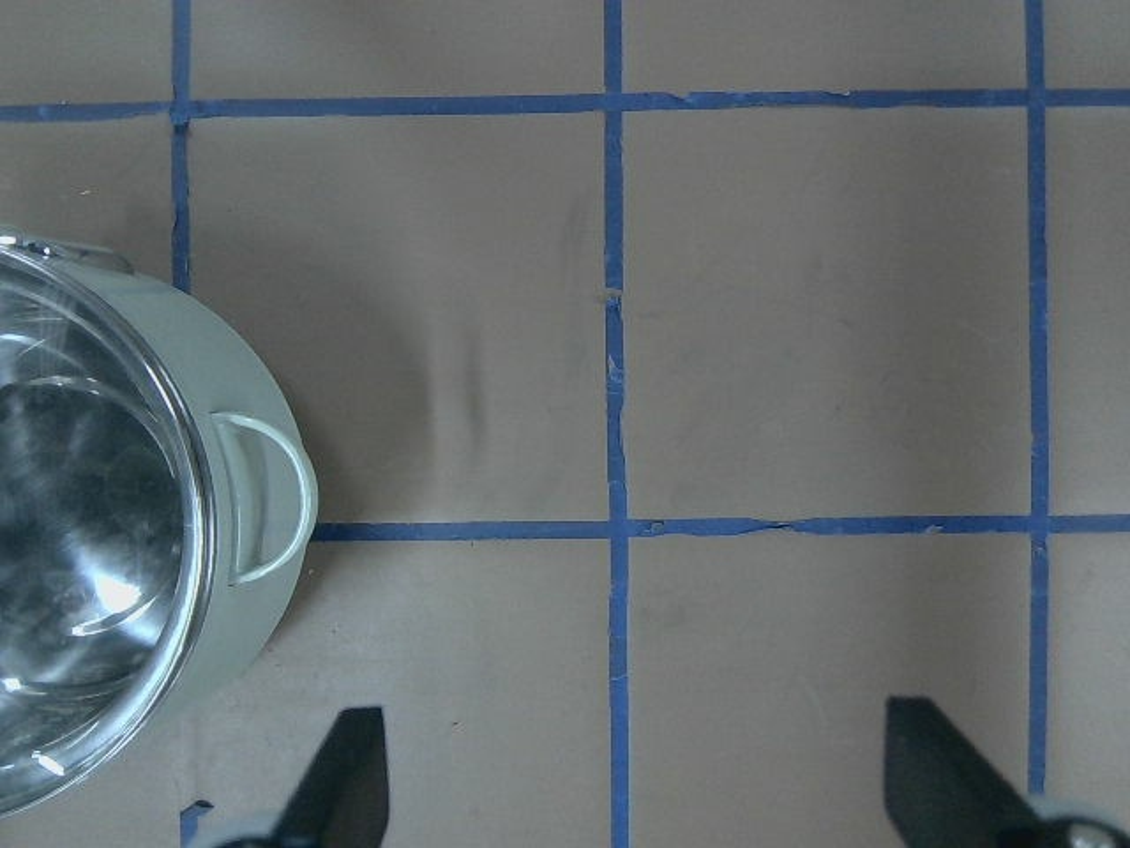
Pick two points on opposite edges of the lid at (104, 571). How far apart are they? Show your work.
True size ≈ 18.1 cm
Edge pixels: (104, 304), (104, 758)
Apparent size = 758 - 304 = 454 px
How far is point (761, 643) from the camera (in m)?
0.462
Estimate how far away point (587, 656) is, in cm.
46.3
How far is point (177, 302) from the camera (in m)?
0.387
